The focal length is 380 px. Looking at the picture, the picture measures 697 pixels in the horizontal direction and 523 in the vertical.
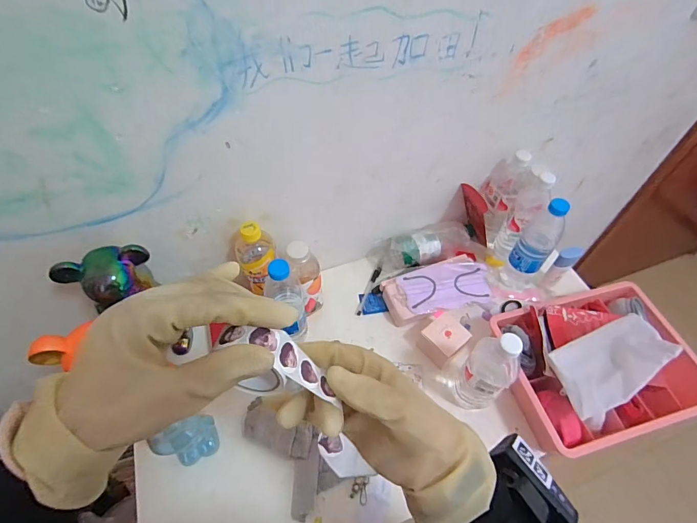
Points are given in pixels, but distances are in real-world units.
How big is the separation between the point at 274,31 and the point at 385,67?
0.15 metres

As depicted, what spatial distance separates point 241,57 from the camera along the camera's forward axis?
1.419 ft

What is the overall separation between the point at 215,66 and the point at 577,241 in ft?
3.49

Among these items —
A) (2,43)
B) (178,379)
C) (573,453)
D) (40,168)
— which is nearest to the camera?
(178,379)

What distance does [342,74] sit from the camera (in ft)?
1.61

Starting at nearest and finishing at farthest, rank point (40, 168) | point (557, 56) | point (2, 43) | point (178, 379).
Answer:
point (178, 379)
point (2, 43)
point (40, 168)
point (557, 56)

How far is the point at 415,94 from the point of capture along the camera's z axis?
554 mm

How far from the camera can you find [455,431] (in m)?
0.29

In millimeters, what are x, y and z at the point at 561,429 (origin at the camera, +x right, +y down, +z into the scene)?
(322, 253, 579)

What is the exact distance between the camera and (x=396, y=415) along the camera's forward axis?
0.869 ft

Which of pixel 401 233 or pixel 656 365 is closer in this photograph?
pixel 656 365

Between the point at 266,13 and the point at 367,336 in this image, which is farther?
the point at 367,336

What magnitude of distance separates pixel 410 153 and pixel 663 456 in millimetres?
1470

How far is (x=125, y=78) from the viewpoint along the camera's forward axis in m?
0.41

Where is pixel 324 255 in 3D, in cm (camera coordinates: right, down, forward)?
(-4.7, -1.3, 76.4)

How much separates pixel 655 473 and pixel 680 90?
123.7 cm

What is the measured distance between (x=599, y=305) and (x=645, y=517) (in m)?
1.00

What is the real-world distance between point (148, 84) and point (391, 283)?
507 mm

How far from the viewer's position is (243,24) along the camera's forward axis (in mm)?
408

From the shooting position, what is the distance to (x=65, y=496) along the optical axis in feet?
0.65

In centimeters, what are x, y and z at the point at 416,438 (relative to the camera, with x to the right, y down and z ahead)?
(4.8, 12.5, 27.0)

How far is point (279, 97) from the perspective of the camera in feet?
1.59

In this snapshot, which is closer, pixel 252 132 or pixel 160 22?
pixel 160 22
